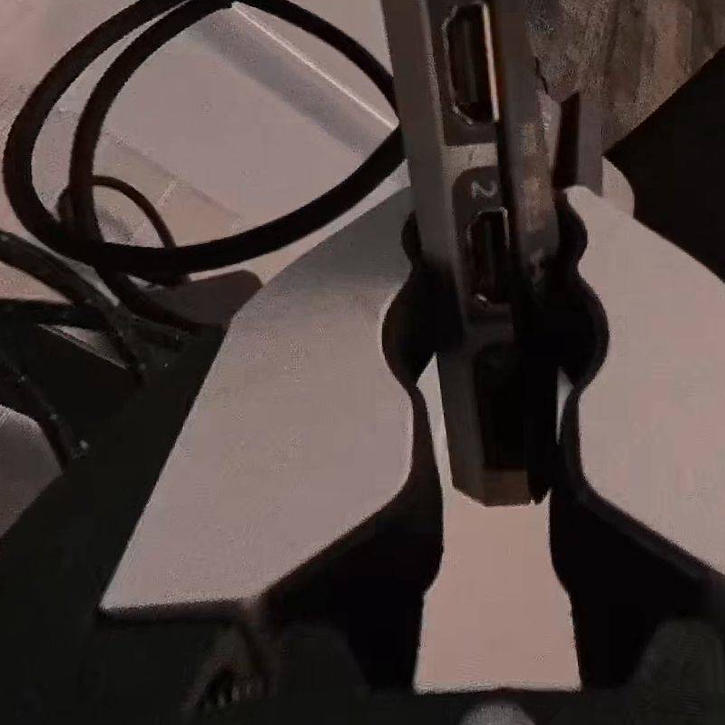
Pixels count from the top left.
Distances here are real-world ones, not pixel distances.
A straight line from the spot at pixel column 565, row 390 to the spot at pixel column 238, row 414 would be 4.9 centimeters long.
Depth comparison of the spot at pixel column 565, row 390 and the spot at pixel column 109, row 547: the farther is the spot at pixel column 565, row 390.
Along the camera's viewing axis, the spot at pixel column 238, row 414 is 8.8 centimeters out.
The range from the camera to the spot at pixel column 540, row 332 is 10.4 centimeters.
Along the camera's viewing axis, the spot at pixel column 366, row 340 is 9.5 centimeters out.
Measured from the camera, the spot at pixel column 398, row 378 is 9.5 centimeters away.
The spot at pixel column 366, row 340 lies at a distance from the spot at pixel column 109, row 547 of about 3.5 centimeters.
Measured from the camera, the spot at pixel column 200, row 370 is 9.5 centimeters away.
